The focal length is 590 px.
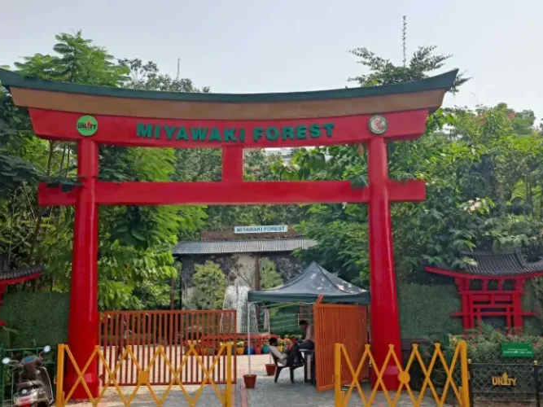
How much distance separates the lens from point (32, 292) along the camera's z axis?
11699mm

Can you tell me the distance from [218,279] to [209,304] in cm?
135

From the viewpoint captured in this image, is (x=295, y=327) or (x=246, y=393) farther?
(x=295, y=327)

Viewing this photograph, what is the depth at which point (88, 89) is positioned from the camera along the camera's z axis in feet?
37.9

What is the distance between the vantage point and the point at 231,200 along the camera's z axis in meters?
11.8

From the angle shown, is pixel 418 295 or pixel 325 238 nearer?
pixel 418 295

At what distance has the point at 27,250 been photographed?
1422 centimetres

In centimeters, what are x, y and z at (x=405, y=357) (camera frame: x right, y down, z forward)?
(271, 313, 1195)

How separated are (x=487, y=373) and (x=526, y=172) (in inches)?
290

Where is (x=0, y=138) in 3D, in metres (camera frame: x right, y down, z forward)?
(-5.58, -1.33, 12.15)

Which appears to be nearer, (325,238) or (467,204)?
(467,204)

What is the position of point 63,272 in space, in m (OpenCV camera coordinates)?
(-4.75, 1.57, 13.43)

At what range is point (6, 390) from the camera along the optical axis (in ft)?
33.5

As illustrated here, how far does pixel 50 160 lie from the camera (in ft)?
46.7

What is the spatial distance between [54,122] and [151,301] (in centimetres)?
1829

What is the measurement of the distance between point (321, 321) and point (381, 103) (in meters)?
4.55

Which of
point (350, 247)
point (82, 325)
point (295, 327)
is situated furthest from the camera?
point (295, 327)

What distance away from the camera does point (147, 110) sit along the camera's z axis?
11963mm

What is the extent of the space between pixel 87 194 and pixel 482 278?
813cm

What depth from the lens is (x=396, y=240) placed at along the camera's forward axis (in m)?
14.5

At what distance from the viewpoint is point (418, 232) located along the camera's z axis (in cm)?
1384

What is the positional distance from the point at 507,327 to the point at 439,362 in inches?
85.5

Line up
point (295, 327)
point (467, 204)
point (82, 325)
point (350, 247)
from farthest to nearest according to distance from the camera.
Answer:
point (295, 327) > point (350, 247) > point (467, 204) > point (82, 325)
